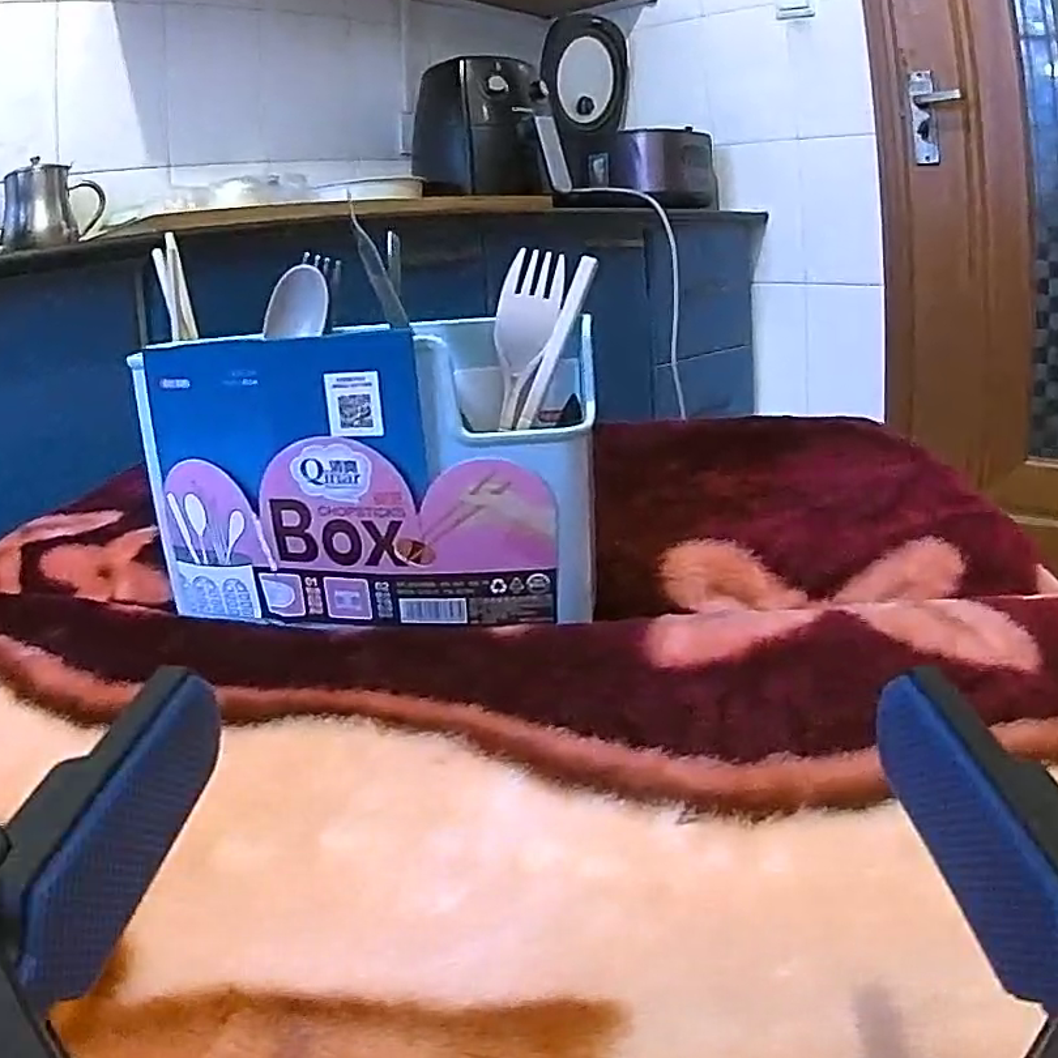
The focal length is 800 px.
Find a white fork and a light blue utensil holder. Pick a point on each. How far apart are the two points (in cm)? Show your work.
White fork: at (530, 321), depth ≈ 33.2 cm
Light blue utensil holder: at (553, 468), depth ≈ 29.2 cm
Difference across the image ≈ 6.0 cm
Depth difference = 33.2 − 29.2 = 4.0 cm
Straight-line distance = √(difference across the image² + depth difference²) = √(6.0² + 4.0²) = 7.2 cm
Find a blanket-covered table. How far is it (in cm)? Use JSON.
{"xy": [544, 818], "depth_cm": 18.9}
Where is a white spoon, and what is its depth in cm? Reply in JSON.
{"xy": [298, 302], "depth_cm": 33.7}
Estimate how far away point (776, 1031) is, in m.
0.115
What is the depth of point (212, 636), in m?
0.295
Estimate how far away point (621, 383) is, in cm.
129.9
